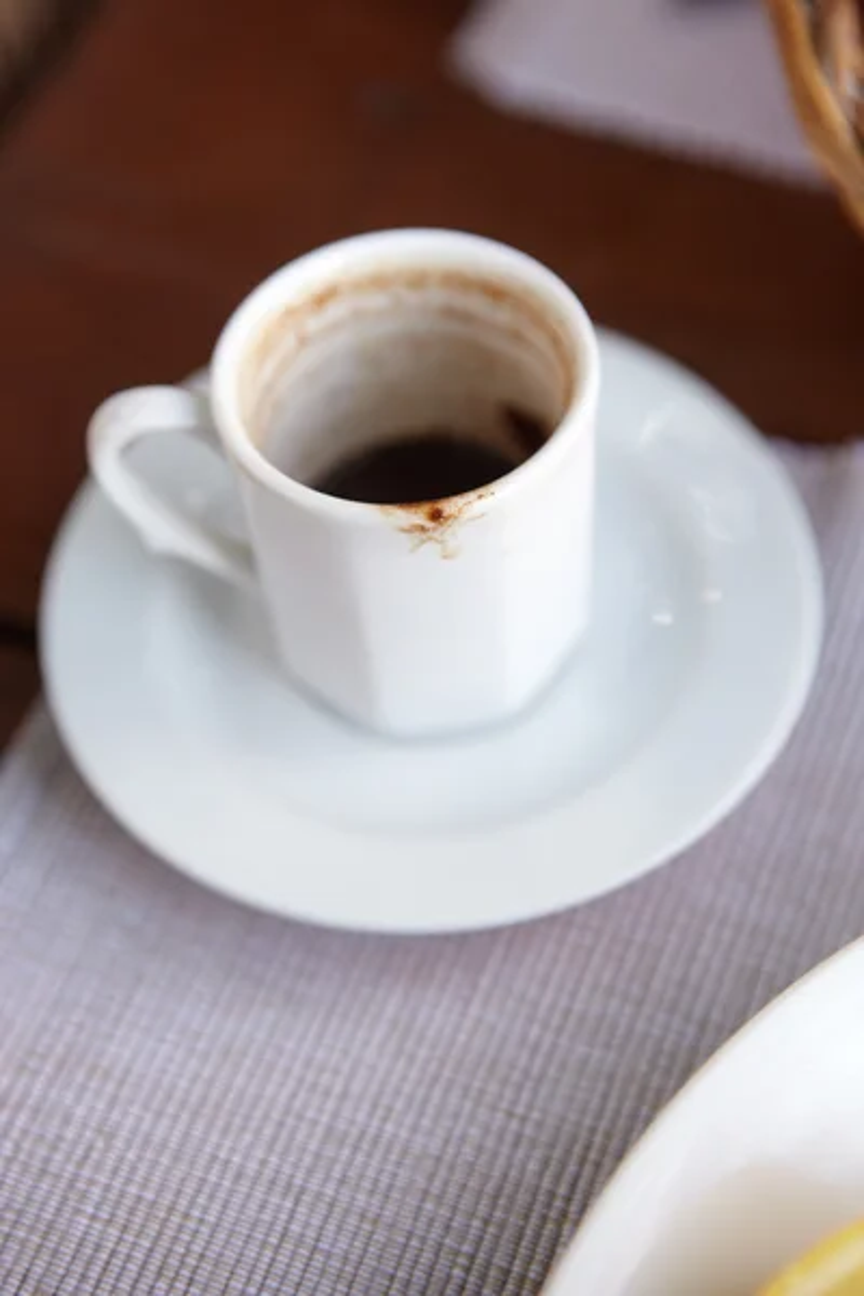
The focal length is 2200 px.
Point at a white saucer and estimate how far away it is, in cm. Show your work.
Location: (476, 795)
Edge pixels: (87, 776), (819, 614)
Apparent size = sqrt((819 - 87)^2 + (776 - 614)^2) = 750 px
True size ≈ 11.8 cm
Distance from the camera = focal length * true size / apparent size = 2200 * 11.8 / 750 = 34.6 cm
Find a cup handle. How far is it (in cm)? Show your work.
Location: (143, 495)
Edge pixels: (119, 394), (247, 588)
Apparent size = sqrt((247 - 119)^2 + (588 - 394)^2) = 232 px
True size ≈ 3.6 cm
Distance from the camera = focal length * true size / apparent size = 2200 * 3.6 / 232 = 34.1 cm
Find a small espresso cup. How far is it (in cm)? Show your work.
Location: (409, 558)
Edge pixels: (327, 247), (469, 726)
Apparent size = sqrt((469 - 327)^2 + (726 - 247)^2) = 500 px
True size ≈ 7.6 cm
Distance from the camera = focal length * true size / apparent size = 2200 * 7.6 / 500 = 33.4 cm
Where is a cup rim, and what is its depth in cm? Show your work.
Location: (398, 255)
Edge pixels: (212, 376), (592, 333)
Apparent size = sqrt((592 - 212)^2 + (376 - 333)^2) = 382 px
True size ≈ 5.7 cm
Distance from the camera = focal length * true size / apparent size = 2200 * 5.7 / 382 = 32.8 cm
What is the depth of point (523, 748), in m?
0.345
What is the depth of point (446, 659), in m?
0.331
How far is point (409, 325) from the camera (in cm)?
34.7
